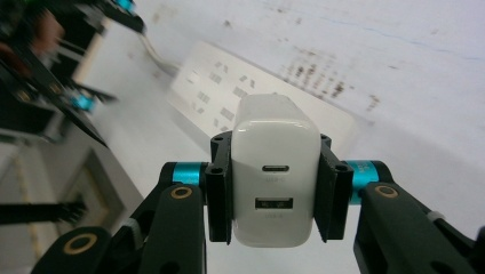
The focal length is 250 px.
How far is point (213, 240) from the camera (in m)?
0.08
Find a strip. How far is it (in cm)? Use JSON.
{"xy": [212, 86], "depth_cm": 27.4}
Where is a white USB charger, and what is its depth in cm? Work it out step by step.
Pixel: (275, 148)
Endpoints: (232, 170), (317, 170)
Size in pixels = 317 - 232 = 85 px
Physical size: about 2.9 cm
Depth = focal length * physical size / size in pixels = 250 * 2.9 / 85 = 8.5 cm
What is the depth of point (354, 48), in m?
0.23
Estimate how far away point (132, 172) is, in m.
0.36
